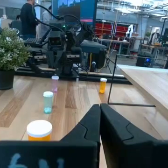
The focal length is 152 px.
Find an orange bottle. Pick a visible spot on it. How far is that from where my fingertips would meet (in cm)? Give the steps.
Where the fingertips would meet: pixel (100, 111), depth ~ 10.9 cm
Orange bottle: pixel (40, 130), depth ~ 26.9 cm
Forward = object depth - fingertip depth = 26.9 - 10.9 = 16.0 cm
Right of the fingertips ~ -9.1 cm
Down from the fingertips ~ 6.1 cm
Straight-line distance = sqrt(forward**2 + right**2 + down**2) = sqrt(16.0**2 + (-9.1)**2 + 6.1**2) = 19.4 cm
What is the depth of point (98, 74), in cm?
84.5
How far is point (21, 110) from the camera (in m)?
0.441
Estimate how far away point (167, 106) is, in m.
0.236
